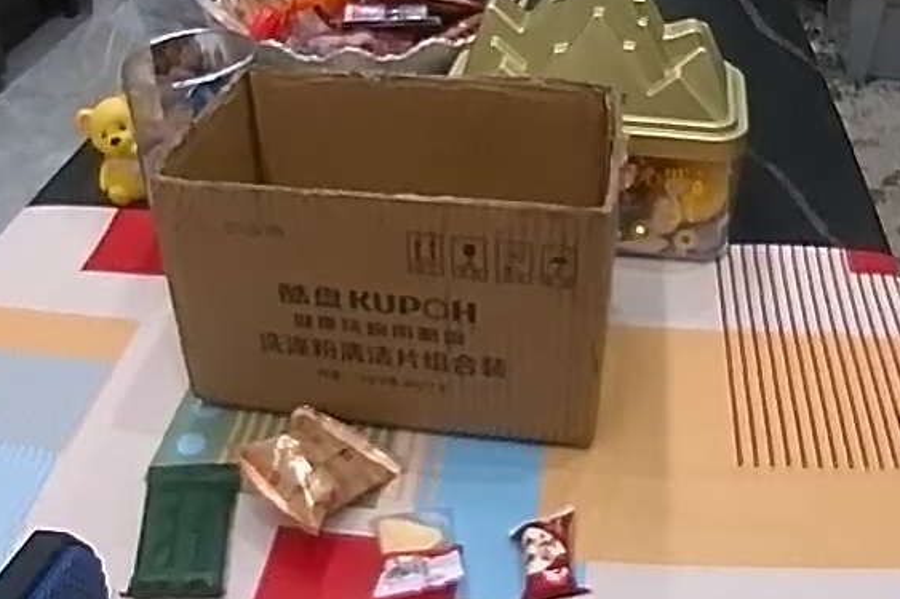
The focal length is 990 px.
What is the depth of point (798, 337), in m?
0.612
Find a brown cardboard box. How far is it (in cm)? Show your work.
Position in the image: (394, 251)
Endpoints: (155, 224), (610, 268)
Size in the image = √((610 − 155)² + (268 − 224)²) = 457 px
Actual size ≈ 23.1 cm
Depth = focal length × actual size ÷ size in the image = 990 × 23.1 ÷ 457 = 50.0 cm
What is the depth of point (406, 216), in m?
0.460
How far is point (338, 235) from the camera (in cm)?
47.2
